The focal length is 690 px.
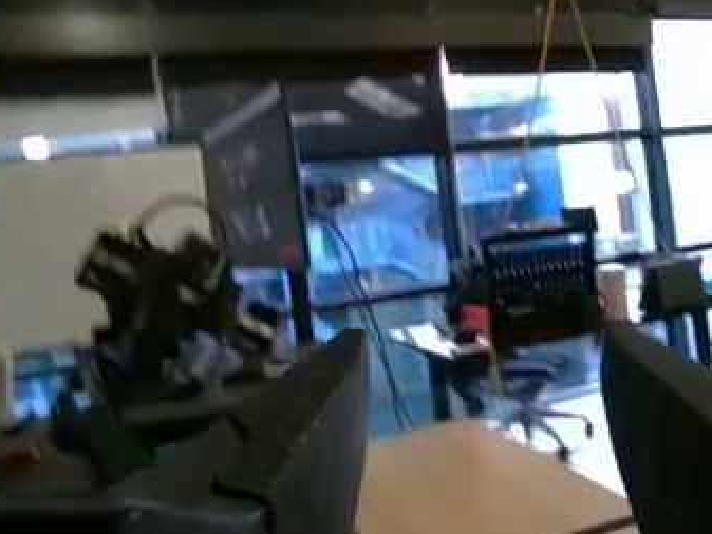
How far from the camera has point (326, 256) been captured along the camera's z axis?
402.6 centimetres

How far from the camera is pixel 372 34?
3.91 m

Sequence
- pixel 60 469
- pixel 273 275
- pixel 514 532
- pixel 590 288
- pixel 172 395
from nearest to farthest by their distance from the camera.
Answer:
1. pixel 514 532
2. pixel 172 395
3. pixel 60 469
4. pixel 273 275
5. pixel 590 288

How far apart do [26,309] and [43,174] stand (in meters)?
0.61

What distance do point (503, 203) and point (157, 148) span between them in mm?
2091

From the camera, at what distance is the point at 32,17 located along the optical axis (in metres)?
3.49

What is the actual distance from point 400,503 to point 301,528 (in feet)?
1.78

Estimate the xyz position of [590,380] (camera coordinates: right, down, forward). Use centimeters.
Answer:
(137.6, 66.7, 393.1)

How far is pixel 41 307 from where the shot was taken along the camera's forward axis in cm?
320.5

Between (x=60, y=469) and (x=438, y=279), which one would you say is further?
(x=438, y=279)

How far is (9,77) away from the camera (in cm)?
358.3

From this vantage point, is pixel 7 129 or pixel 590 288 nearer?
pixel 590 288

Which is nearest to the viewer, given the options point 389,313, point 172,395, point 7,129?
point 172,395

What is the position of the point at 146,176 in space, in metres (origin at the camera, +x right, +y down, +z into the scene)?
(-0.968, -0.429, 3.309)

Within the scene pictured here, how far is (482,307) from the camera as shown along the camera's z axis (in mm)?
2728

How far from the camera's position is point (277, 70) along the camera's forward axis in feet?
12.85

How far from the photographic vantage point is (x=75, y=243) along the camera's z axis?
10.635 ft

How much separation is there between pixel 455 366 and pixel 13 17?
273.0 cm

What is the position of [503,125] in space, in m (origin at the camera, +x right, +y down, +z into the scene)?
(0.942, -0.899, 4.255)

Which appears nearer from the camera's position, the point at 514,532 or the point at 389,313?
the point at 514,532

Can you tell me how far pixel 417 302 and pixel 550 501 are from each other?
3.59 metres

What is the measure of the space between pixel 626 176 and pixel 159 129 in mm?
2940

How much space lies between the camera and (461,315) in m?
2.91
